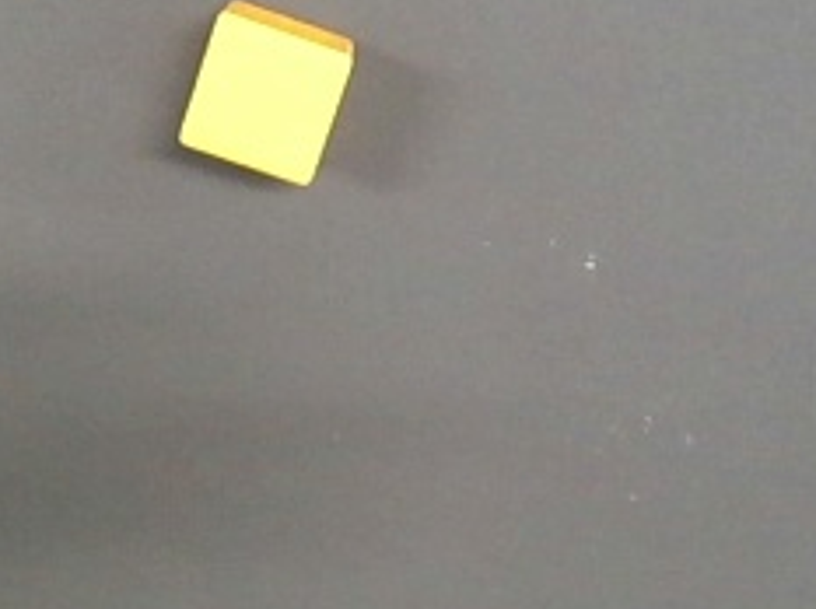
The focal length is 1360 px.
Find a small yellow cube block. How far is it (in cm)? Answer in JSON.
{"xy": [274, 71], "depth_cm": 48.1}
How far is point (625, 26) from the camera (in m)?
0.524
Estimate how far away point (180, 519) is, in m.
0.583
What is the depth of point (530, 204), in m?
0.543
